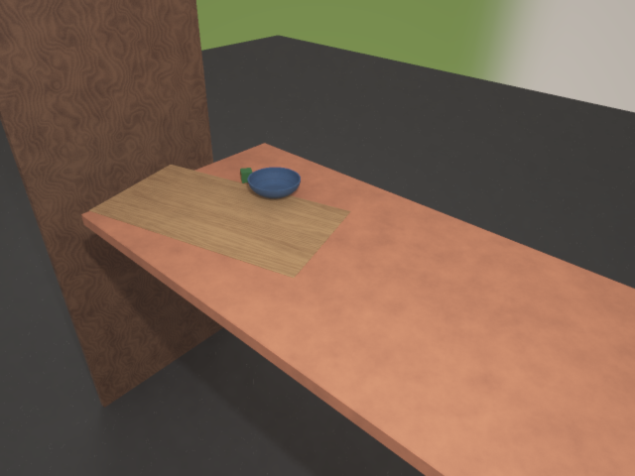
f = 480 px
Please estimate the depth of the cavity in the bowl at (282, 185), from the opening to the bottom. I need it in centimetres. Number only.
3.4

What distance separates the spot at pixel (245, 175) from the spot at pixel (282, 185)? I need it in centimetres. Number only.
9.5

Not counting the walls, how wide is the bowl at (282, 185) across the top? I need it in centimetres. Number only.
11.6

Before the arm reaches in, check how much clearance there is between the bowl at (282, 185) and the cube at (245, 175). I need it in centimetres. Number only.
2.1

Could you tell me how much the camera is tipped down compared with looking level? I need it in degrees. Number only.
34

